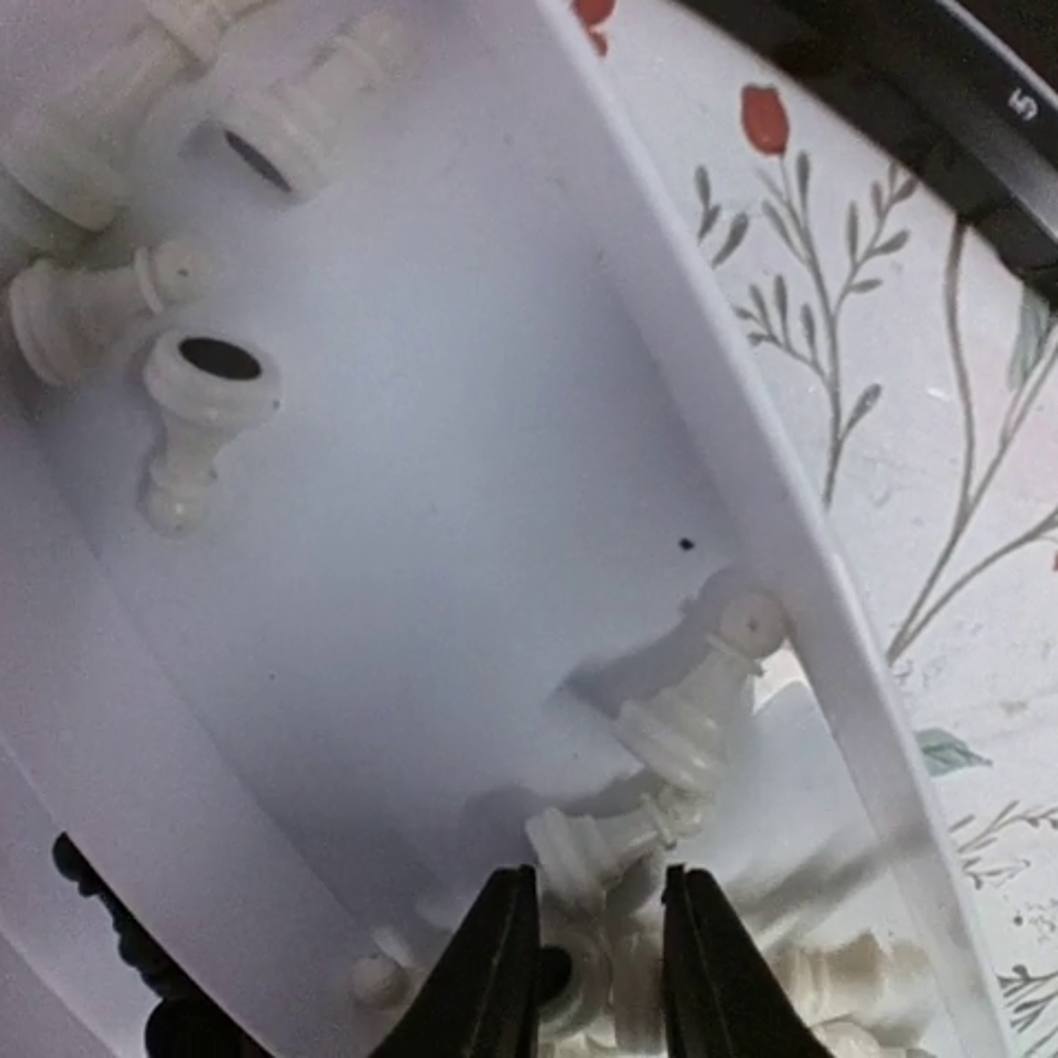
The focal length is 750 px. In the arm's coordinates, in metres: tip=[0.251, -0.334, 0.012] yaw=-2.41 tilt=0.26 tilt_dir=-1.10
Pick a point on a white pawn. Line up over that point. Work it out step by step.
White pawn: at (677, 728)
Spot straight below the gripper: (602, 898)
Gap right in the image: about 0.009 m
Gap up in the image: about 0.025 m
Image right, in the arm's axes = (cos(yaw), sin(yaw)) = (cos(-2.41), sin(-2.41)) = (-0.744, -0.668)
Image up, in the arm's axes = (-sin(yaw), cos(yaw)) = (0.668, -0.744)
Move = gap right * image right + gap up * image up = 0.009 * (-0.744, -0.668) + 0.025 * (0.668, -0.744) = (0.010, -0.025) m
Goal = tip + move = (0.251, -0.334) + (0.010, -0.025) = (0.261, -0.359) m
Length of the move = sqrt(0.010^2 + (-0.025)^2) = 0.027 m
Lined up to begin with (within 0.02 m)? 0.027 >= 0.02, so no
